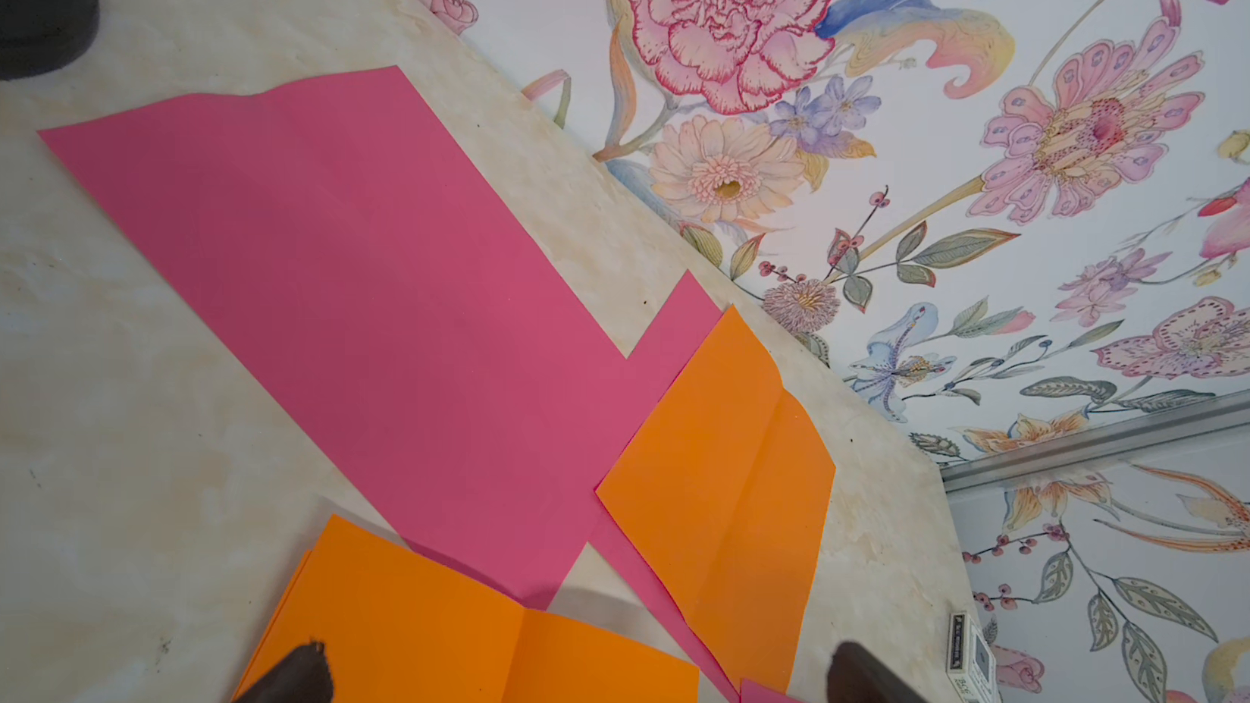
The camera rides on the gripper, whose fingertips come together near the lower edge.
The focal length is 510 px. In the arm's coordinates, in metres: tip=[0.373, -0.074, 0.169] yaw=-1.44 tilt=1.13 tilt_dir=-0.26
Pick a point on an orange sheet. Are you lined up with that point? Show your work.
Orange sheet: at (716, 487)
Where the gripper would land if it went straight down: (330, 689)
Gap right in the image ≈ 0.262 m
Gap up in the image ≈ 0.135 m
Image right, in the arm's axes = (cos(yaw), sin(yaw)) = (cos(-1.44), sin(-1.44)) = (0.130, -0.991)
Image up, in the arm's axes = (-sin(yaw), cos(yaw)) = (0.991, 0.130)
Move = gap right * image right + gap up * image up = 0.262 * (0.130, -0.991) + 0.135 * (0.991, 0.130) = (0.168, -0.242) m
Goal = tip + move = (0.373, -0.074) + (0.168, -0.242) = (0.541, -0.316) m
Length of the move = sqrt(0.168^2 + (-0.242)^2) = 0.295 m
Lined up (within 0.02 m)? 0.295 >= 0.02, so no
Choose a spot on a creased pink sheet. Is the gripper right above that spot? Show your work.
Creased pink sheet: at (307, 205)
Where the gripper would land if it went straight down: (330, 689)
Gap right in the image ≈ -0.062 m
Gap up in the image ≈ 0.210 m
Image right, in the arm's axes = (cos(yaw), sin(yaw)) = (cos(-1.44), sin(-1.44)) = (0.130, -0.991)
Image up, in the arm's axes = (-sin(yaw), cos(yaw)) = (0.991, 0.130)
Move = gap right * image right + gap up * image up = -0.062 * (0.130, -0.991) + 0.210 * (0.991, 0.130) = (0.200, 0.089) m
Goal = tip + move = (0.373, -0.074) + (0.200, 0.089) = (0.573, 0.015) m
Length of the move = sqrt(0.200^2 + 0.089^2) = 0.219 m
Lined up (within 0.02 m)? 0.219 >= 0.02, so no
